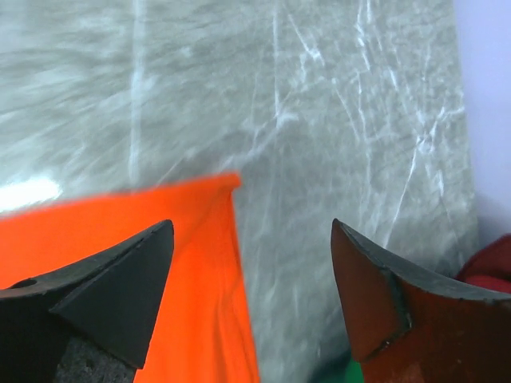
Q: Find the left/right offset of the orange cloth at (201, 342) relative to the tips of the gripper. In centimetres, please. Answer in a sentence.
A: Measured sideways from the fingers, the position of the orange cloth at (201, 342) is 4.4 cm left.
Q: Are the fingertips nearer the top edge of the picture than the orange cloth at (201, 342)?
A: Yes.
